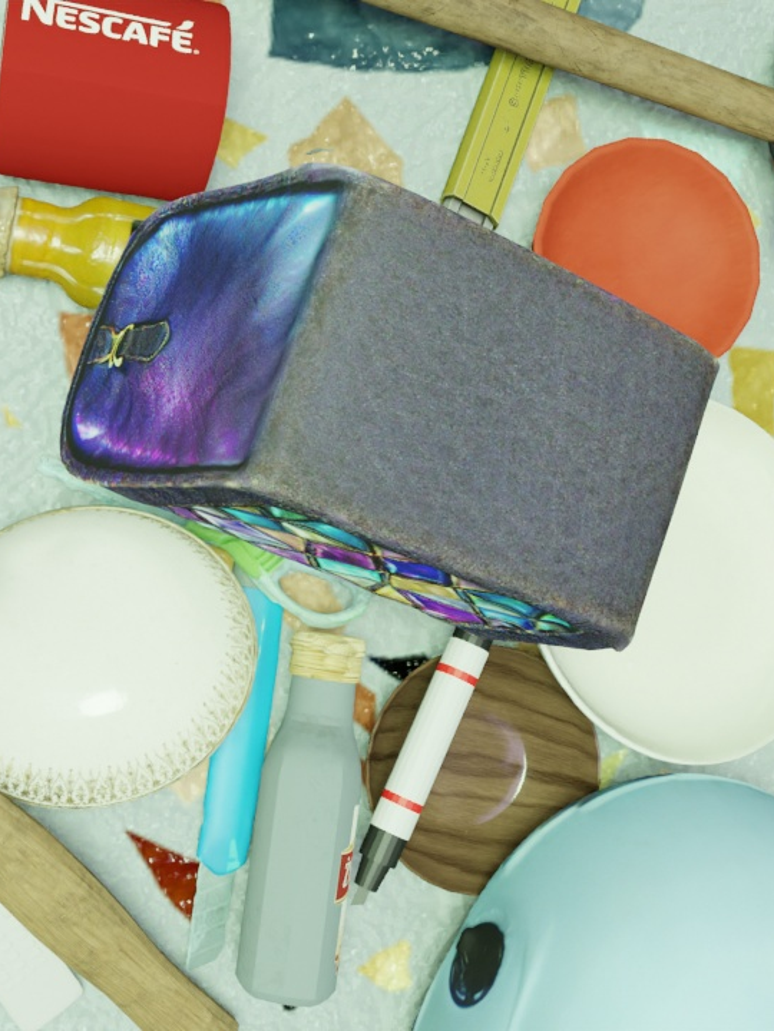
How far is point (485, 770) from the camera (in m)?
0.627
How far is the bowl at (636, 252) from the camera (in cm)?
66.4
